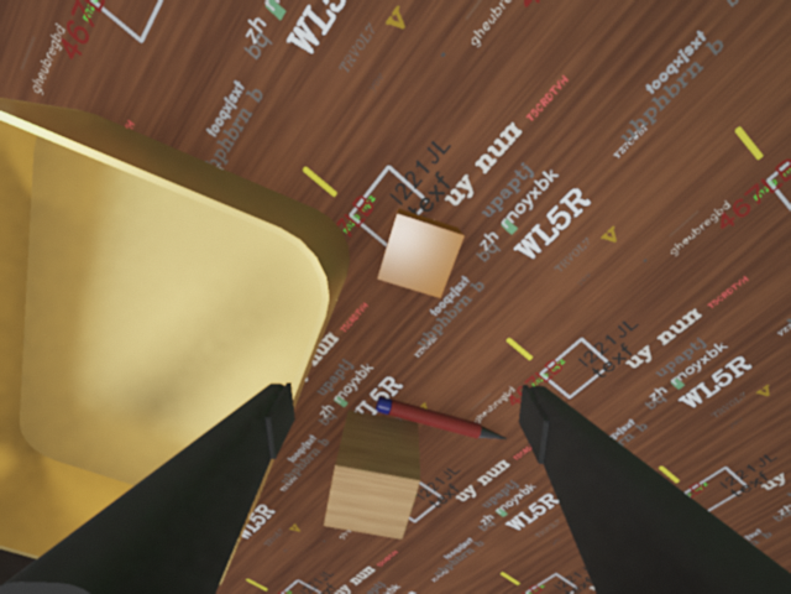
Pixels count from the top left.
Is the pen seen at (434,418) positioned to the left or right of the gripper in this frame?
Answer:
Right.
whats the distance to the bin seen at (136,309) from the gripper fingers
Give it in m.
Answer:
0.197 m.
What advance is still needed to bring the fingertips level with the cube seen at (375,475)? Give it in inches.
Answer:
2.6 in.
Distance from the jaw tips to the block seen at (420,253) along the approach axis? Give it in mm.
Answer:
83 mm.
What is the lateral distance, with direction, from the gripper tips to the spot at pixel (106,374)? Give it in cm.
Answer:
Left by 19.8 cm.
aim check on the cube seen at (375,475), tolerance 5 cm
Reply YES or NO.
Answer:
NO.
